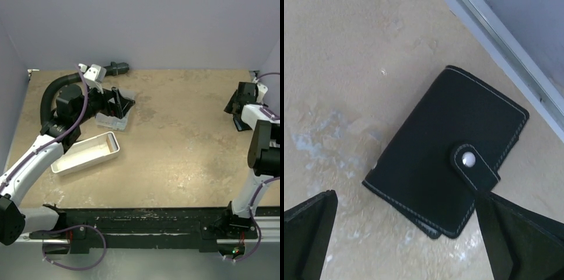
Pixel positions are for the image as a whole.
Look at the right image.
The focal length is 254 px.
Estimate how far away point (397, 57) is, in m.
0.196
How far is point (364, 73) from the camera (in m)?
0.194
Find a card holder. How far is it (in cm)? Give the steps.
Location: (446, 175)
Endpoints: (405, 215), (495, 90)
Size in pixels = sqrt((495 - 405)^2 + (215 - 90)^2) = 154 px
Real size ≈ 10.6 cm
Depth = focal length * real size / size in pixels = 254 * 10.6 / 154 = 17.5 cm
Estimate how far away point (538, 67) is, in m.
0.219
